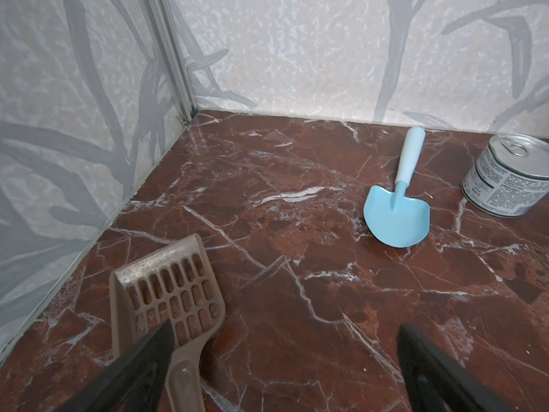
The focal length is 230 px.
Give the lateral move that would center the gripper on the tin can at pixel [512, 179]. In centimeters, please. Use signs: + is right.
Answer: +25.0
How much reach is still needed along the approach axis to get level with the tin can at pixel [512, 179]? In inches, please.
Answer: 6.7
